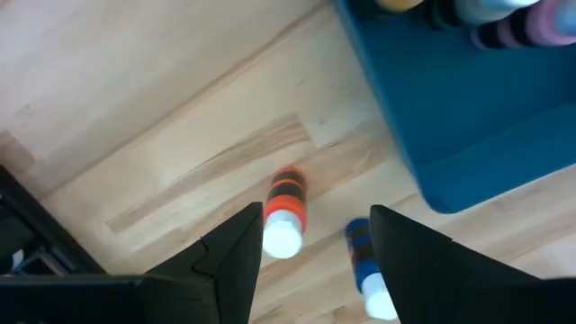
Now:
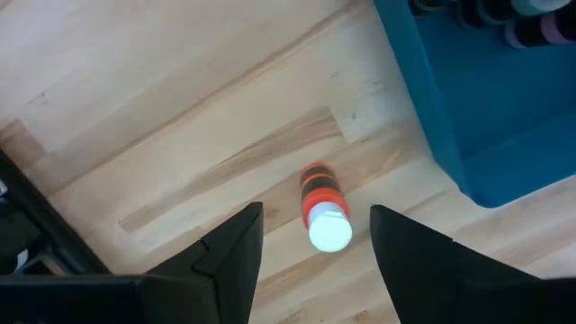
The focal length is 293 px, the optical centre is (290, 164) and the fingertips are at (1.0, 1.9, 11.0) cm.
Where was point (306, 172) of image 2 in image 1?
[276, 176]
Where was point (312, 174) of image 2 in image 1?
[279, 179]
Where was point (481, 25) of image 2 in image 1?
[442, 30]
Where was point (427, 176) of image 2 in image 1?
[397, 179]
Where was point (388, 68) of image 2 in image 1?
[354, 73]
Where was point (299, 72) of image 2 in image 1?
[266, 79]
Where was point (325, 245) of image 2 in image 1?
[275, 253]
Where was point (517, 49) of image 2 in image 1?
[484, 51]
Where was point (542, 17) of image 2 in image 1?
[497, 23]
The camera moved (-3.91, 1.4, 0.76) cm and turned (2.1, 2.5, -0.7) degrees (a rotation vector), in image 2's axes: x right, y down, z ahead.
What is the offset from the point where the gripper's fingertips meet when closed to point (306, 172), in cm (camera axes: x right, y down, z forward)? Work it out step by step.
In image 1: (276, 176)
Lens distortion: small
Without the rotation = (276, 176) rotated by (-2.1, -2.5, 0.7) degrees = (263, 187)
Shift in x = 263 − 306 = -43 px
Pixels from centre = 263 − 290 = -27 px
Depth = (focal length × move right − pixels from centre × move ahead) ÷ shift = (293 × (-3.91) − (-27) × 0.76) ÷ (-43) = (-1145.63 − (-20.52)) ÷ (-43) = -1125.11 ÷ (-43) = 26.2 cm
Right of the camera = (x − centre x) × depth ÷ focal length = (306 − 290) × 26.2 ÷ 293 = 1.4 cm
Down from the camera = (y − centre y) × depth ÷ focal length = (172 − 164) × 26.2 ÷ 293 = 0.7 cm
From the fingertips = (right, down, depth) − fingertips = (1.4, 0.7, 26.2) − (1.0, 1.9, 11.0) = (0.4, -1.2, 15.2) cm
If I closed now, would that point be between the fingertips? no
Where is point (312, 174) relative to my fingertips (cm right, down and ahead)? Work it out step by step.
In image 1: (279, 179)
Lens distortion: small
Without the rotation = (279, 179) rotated by (-2.1, -2.5, 0.7) degrees = (266, 190)
Shift in x = 266 − 312 = -46 px
Pixels from centre = 266 − 290 = -24 px
Depth = (focal length × move right − pixels from centre × move ahead) ÷ shift = (293 × (-3.91) − (-24) × 0.76) ÷ (-46) = (-1145.63 − (-18.24)) ÷ (-46) = -1127.39 ÷ (-46) = 24.5 cm
Right of the camera = (x − centre x) × depth ÷ focal length = (312 − 290) × 24.5 ÷ 293 = 1.8 cm
Down from the camera = (y − centre y) × depth ÷ focal length = (174 − 164) × 24.5 ÷ 293 = 0.8 cm
From the fingertips = (right, down, depth) − fingertips = (1.8, 0.8, 24.5) − (1.0, 1.9, 11.0) = (0.8, -1.1, 13.5) cm
If I closed now, would that point be between the fingertips? no
